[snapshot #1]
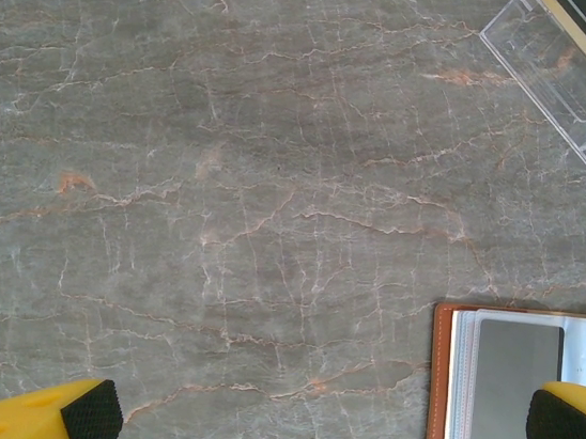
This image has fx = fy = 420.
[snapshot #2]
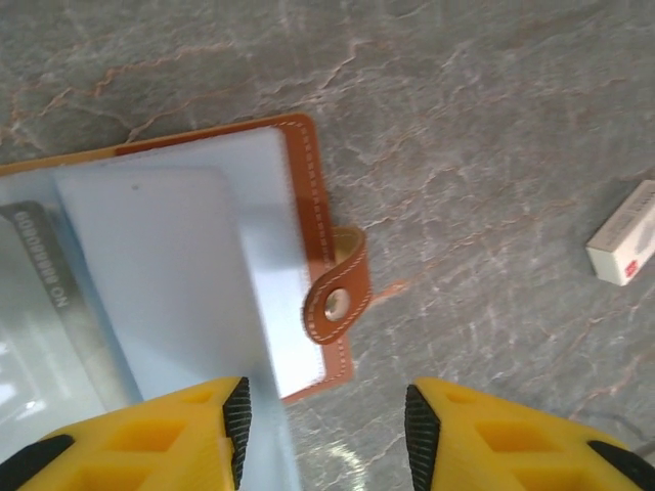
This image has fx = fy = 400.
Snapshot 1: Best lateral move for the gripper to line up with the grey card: right.
